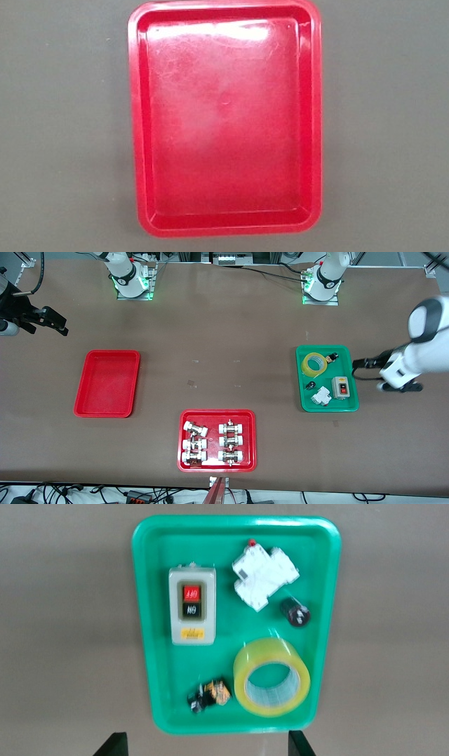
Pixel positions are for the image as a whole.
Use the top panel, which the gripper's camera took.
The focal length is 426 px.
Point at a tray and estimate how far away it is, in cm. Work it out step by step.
Position in the image: (227, 119)
Opposite edges: (223, 0), (232, 234)
Size in pixels = sqrt((232 - 223)^2 + (234 - 0)^2) = 234 px
Real size ≈ 33.1 cm
Distance from the camera = focal length * real size / size in pixels = 426 * 33.1 / 234 = 60.3 cm
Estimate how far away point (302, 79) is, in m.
0.607
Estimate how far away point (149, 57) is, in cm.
60.9
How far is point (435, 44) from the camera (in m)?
0.608
